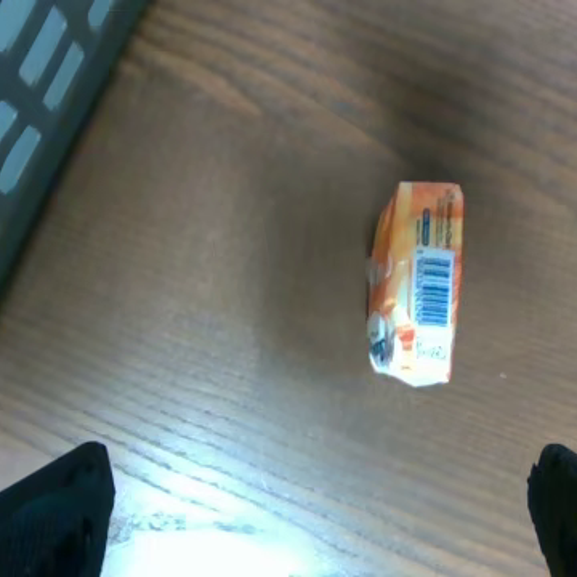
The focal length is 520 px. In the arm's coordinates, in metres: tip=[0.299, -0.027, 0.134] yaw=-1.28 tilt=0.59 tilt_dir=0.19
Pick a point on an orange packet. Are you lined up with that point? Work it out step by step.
Orange packet: at (419, 281)
Spot straight below the gripper: (292, 402)
Gap right in the image: about 0.045 m
Gap up in the image: about 0.049 m
Image right, in the arm's axes = (cos(yaw), sin(yaw)) = (cos(-1.28), sin(-1.28)) = (0.287, -0.958)
Image up, in the arm's axes = (-sin(yaw), cos(yaw)) = (0.958, 0.287)
Move = gap right * image right + gap up * image up = 0.045 * (0.287, -0.958) + 0.049 * (0.958, 0.287) = (0.060, -0.029) m
Target = tip + move = (0.299, -0.027) + (0.060, -0.029) = (0.359, -0.056) m
Length of the move = sqrt(0.060^2 + (-0.029)^2) = 0.067 m
Lined up (within 0.02 m)? 0.067 >= 0.02, so no
